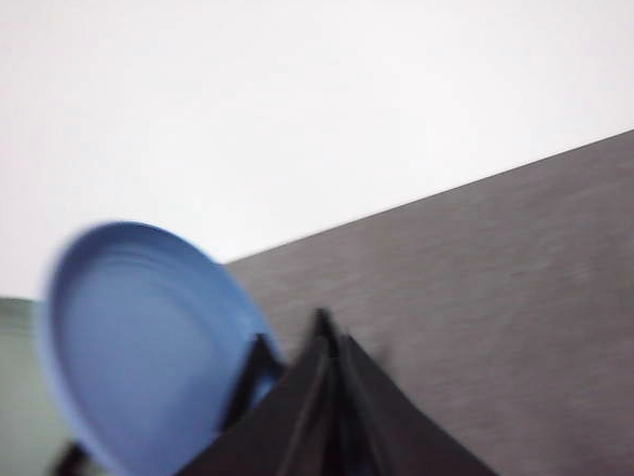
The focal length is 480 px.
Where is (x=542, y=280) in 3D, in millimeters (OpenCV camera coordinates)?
(194, 36, 415)

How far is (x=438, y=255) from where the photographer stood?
53.2cm

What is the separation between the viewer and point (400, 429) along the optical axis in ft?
0.26

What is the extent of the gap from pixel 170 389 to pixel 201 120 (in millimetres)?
466

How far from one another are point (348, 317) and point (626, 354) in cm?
24.3

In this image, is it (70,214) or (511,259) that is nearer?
(511,259)

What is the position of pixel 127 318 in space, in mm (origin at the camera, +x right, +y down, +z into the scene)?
(-127, 54, 332)

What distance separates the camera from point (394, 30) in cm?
62.3

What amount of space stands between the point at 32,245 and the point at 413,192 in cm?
62.6

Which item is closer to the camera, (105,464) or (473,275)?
(105,464)

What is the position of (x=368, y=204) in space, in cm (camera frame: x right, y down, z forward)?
(7.7, -5.0, 72.2)

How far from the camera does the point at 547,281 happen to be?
41.2cm

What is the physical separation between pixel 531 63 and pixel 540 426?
1.621 ft

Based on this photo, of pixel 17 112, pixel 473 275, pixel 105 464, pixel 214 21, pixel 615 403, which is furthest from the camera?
pixel 17 112

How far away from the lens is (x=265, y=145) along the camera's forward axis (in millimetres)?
705

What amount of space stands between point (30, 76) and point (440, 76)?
1.887 feet

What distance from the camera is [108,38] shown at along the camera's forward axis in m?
0.67

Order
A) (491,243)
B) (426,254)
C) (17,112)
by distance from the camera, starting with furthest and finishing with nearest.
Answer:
(17,112) → (426,254) → (491,243)

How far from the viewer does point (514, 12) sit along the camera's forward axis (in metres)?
0.60

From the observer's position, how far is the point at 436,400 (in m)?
0.34

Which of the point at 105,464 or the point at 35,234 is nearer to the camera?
the point at 105,464

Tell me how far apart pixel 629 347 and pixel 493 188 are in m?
0.36

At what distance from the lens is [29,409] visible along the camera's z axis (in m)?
0.39
